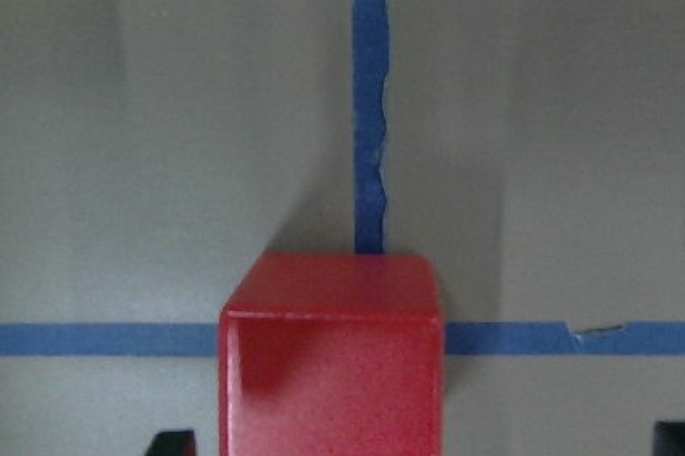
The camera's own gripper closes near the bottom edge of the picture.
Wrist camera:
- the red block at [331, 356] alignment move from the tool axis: left 2 cm; up 2 cm
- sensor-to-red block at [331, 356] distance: 16 cm
